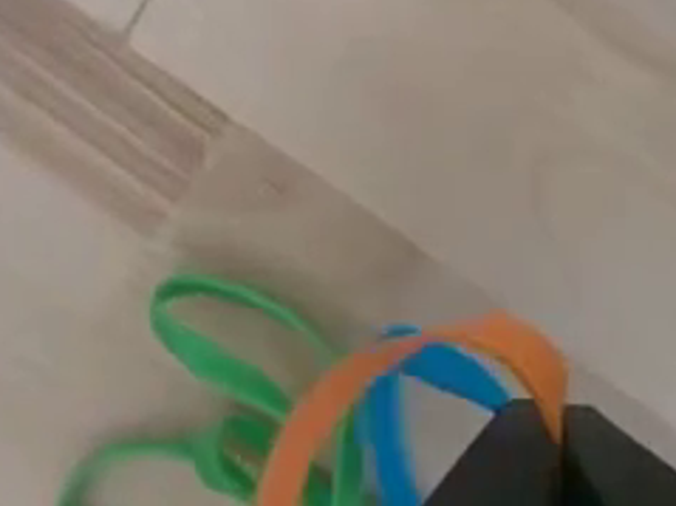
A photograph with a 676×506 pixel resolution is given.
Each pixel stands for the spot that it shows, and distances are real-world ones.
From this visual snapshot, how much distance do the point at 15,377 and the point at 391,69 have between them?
90 mm

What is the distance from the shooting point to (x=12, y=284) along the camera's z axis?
0.564 feet

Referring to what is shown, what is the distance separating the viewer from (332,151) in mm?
157

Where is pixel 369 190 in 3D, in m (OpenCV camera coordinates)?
(0.006, -0.011, 0.158)

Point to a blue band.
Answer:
(386,445)

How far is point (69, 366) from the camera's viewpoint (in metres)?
0.176

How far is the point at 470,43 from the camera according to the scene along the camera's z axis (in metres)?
0.149

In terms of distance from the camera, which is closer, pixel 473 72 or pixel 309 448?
pixel 473 72

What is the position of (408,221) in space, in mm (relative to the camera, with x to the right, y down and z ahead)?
(13, -5, 159)

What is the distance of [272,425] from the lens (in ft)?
0.569

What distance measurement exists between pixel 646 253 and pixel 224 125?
0.076m

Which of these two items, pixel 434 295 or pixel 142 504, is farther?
pixel 142 504

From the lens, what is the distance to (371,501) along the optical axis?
0.575 feet

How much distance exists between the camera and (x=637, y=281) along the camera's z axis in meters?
0.157

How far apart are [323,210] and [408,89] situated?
2.6cm

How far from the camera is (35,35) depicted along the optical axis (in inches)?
6.20

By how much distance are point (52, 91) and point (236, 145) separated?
3.1 centimetres
